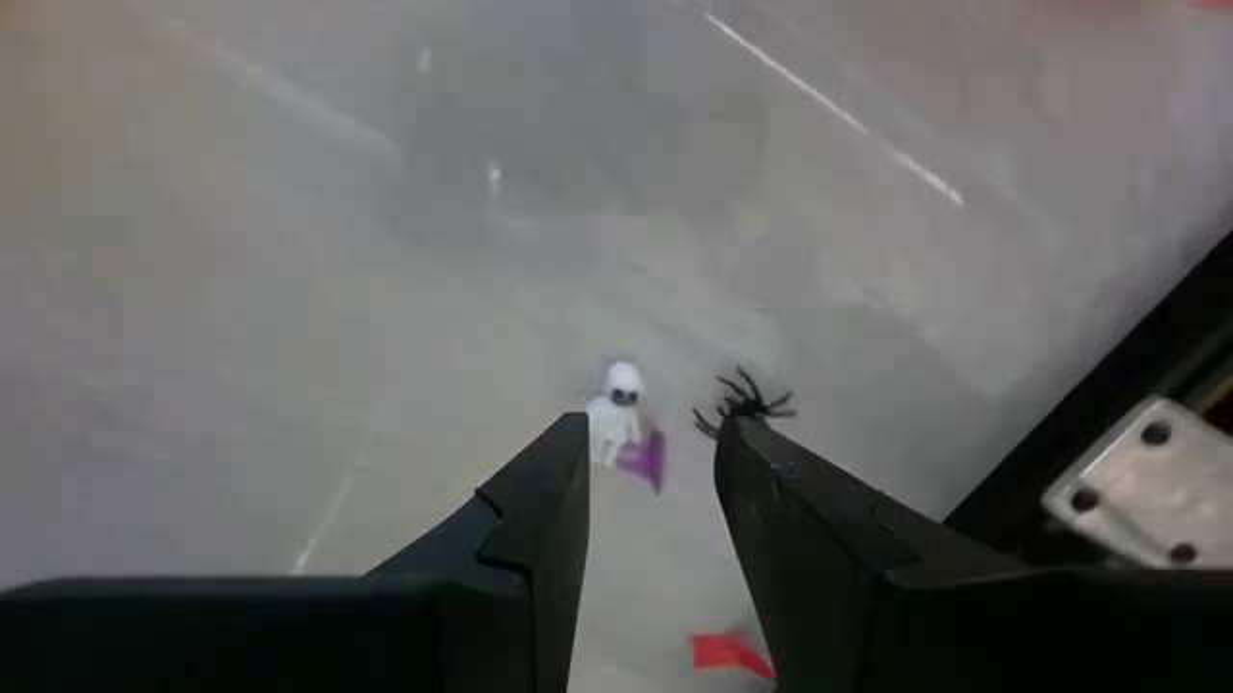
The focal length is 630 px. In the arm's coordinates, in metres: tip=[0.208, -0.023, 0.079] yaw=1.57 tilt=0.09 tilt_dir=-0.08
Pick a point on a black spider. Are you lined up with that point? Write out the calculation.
Black spider: at (750, 401)
Where the gripper would land: (652, 280)
Offset right in the picture ≈ 0.033 m
Offset up in the picture ≈ -0.043 m
Picture right, in the arm's axes = (cos(yaw), sin(yaw)) = (cos(1.57), sin(1.57)) = (0.001, 1.000)
Picture up, in the arm's axes = (-sin(yaw), cos(yaw)) = (-1.000, 0.001)
Move = offset right × picture right + offset up × picture up = 0.033 × (0.001, 1.000) + (-0.043) × (-1.000, 0.001) = (0.043, 0.033) m
Goal = tip + move = (0.208, -0.023) + (0.043, 0.033) = (0.251, 0.010) m
Distance to move = √(0.043² + 0.033²) = 0.054 m
Lined up (within 0.02 m)? 0.054 ≥ 0.02, so no
